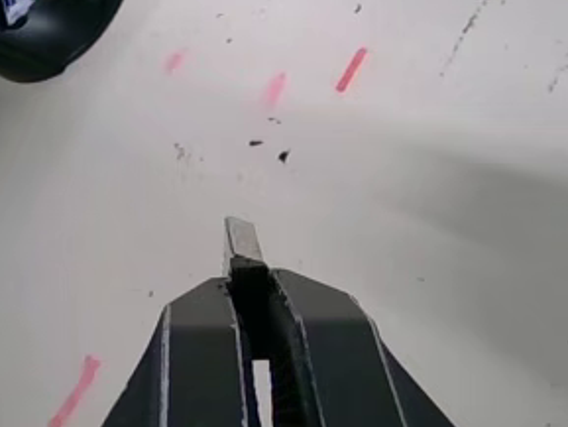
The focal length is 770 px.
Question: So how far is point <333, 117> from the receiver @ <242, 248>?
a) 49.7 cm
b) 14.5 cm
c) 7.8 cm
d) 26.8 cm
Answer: c) 7.8 cm

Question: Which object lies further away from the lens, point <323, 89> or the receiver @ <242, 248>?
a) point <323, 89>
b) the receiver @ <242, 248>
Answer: a) point <323, 89>

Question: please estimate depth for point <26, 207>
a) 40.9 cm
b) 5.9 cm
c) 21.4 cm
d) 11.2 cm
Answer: c) 21.4 cm

